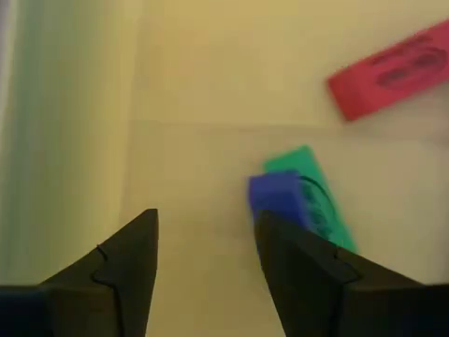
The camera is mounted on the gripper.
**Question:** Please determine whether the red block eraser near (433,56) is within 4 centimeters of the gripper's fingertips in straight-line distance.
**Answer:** No

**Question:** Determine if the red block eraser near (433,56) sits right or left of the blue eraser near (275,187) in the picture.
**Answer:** Right

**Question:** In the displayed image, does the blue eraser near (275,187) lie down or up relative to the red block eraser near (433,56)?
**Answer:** Down

